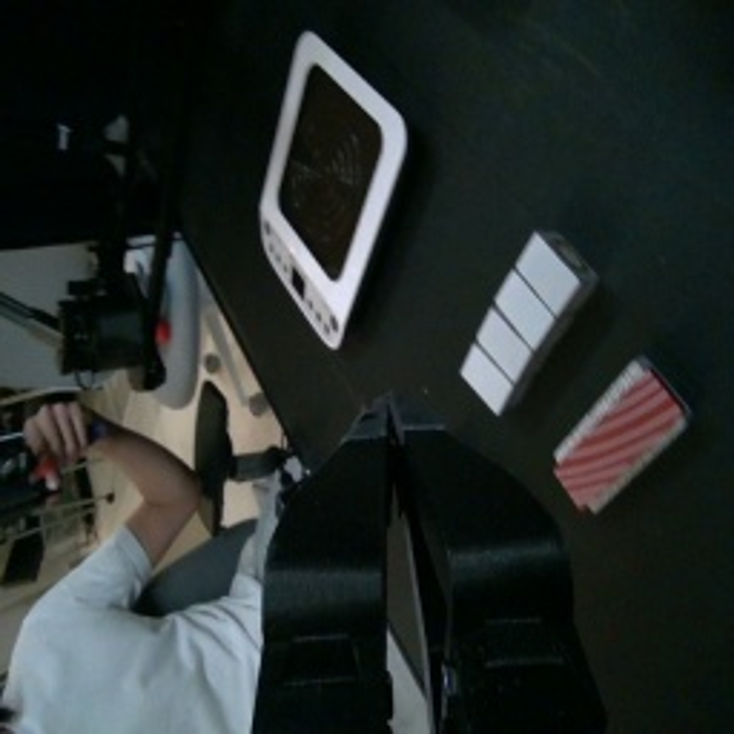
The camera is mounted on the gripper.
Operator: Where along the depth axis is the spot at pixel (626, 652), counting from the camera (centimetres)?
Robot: around 29.8 cm
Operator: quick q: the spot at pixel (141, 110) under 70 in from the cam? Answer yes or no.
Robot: yes
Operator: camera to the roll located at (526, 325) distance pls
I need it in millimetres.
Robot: around 297 mm
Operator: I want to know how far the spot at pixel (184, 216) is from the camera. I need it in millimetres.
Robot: around 711 mm
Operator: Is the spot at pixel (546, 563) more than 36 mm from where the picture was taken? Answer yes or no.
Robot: yes
